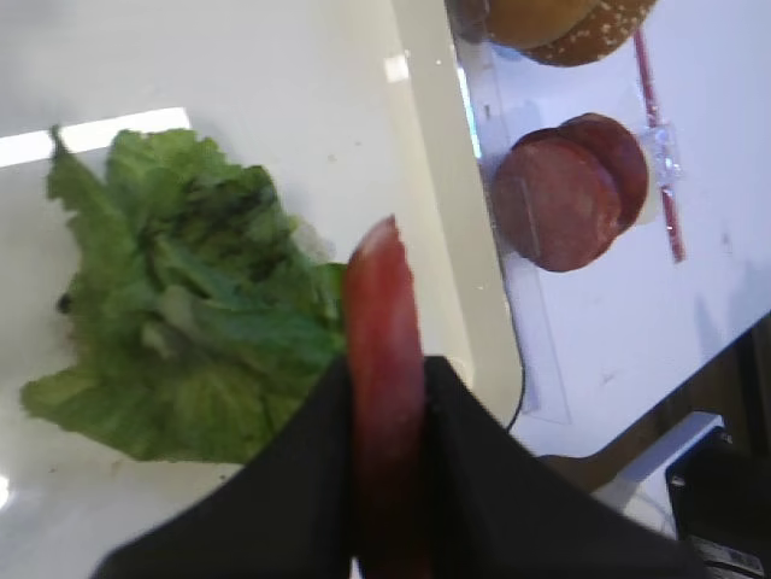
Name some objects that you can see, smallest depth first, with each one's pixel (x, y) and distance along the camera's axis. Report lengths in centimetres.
salami slice: [384, 350], 9.7 cm
green lettuce leaf: [201, 326], 16.0 cm
white cutting board: [313, 93], 24.7 cm
sesame burger bun: [608, 24], 26.1 cm
salami slice: [608, 140], 26.3 cm
salami slice: [553, 199], 26.5 cm
clear plastic tray: [508, 95], 31.8 cm

